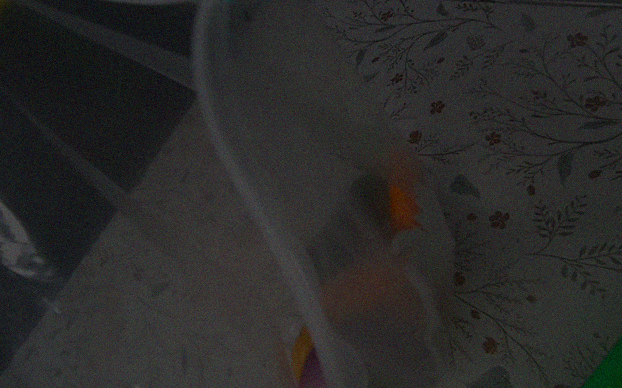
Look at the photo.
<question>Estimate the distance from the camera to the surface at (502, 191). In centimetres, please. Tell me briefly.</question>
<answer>About 37.6 cm from the camera.</answer>
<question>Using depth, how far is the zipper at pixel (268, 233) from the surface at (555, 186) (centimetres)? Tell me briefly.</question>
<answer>Best guess: 33.6 cm.</answer>
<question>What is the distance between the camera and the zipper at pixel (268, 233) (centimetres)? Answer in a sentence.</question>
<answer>It's about 10.0 cm away.</answer>
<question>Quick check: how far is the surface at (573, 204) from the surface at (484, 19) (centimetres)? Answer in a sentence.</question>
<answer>It comes to 23.9 cm.</answer>
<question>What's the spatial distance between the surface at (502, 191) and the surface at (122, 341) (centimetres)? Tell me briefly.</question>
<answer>Approximately 45.0 cm.</answer>
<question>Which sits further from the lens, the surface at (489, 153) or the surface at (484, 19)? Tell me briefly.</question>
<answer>Farther: the surface at (484, 19)</answer>
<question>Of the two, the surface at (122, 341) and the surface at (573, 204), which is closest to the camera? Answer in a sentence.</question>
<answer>It's the surface at (573, 204).</answer>
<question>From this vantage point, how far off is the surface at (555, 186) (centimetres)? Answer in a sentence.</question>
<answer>Its depth is about 35.4 cm.</answer>
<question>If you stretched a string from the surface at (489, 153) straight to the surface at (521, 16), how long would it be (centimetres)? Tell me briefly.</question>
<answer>Close to 16.6 cm.</answer>
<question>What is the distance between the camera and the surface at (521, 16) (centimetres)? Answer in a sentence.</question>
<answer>I'd say 45.0 cm.</answer>
